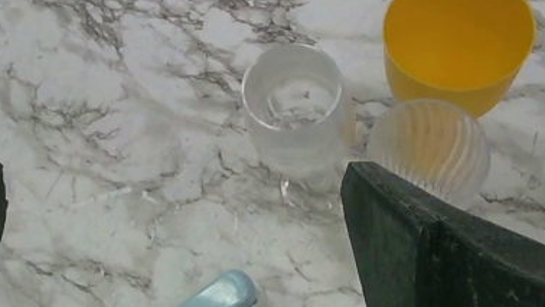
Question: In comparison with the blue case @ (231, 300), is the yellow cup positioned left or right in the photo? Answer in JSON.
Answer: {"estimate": "right"}

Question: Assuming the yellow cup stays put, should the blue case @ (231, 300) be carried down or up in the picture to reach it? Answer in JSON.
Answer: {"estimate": "up"}

